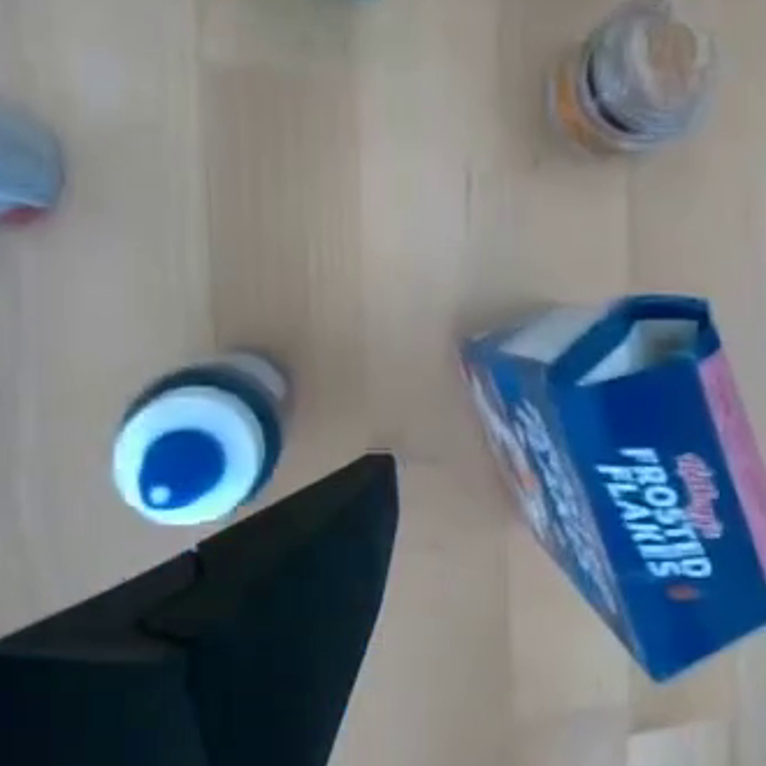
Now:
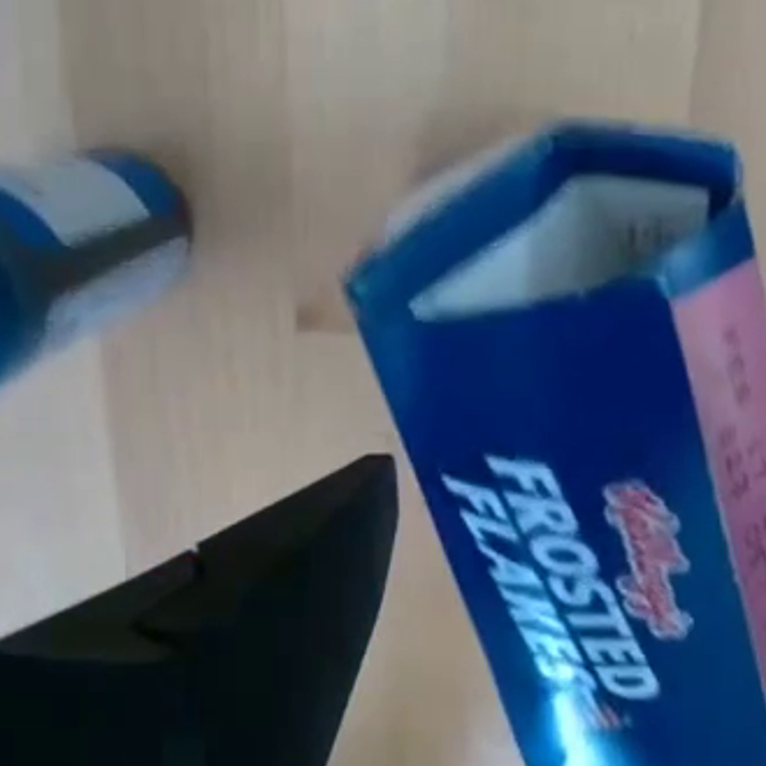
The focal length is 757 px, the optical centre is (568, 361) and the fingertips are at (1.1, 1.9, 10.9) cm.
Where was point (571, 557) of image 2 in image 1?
[664, 497]
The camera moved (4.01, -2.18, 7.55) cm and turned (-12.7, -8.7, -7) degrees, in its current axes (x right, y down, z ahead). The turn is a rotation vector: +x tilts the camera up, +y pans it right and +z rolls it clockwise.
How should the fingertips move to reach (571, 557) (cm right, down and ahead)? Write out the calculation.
In image 1: (664, 497)
Lens distortion: small
With the camera's turn undone = (664, 497) rotated by (12.7, 8.7, 7) degrees = (774, 347)
Shift in y = 347 - 557 = -210 px
Pixels from centre = 347 - 361 = -14 px
Depth = (focal length * move down - pixels from centre * move ahead) / shift = (757 * (-2.18) - (-14) * 7.55) / (-210) = (-1650.26 - (-105.7)) / (-210) = -1544.56 / (-210) = 7.4 cm
Right of the camera = (x - centre x) * depth / focal length = (571 - 568) * 7.4 / 757 = 0.0 cm
Down from the camera = (y - centre y) * depth / focal length = (557 - 361) * 7.4 / 757 = 1.9 cm
From the fingertips = (right, down, depth) - fingertips = (0.0, 1.9, 7.4) - (1.1, 1.9, 10.9) = (-1.1, 0.0, -3.5) cm
Would the fingertips close on that exact spot? maybe
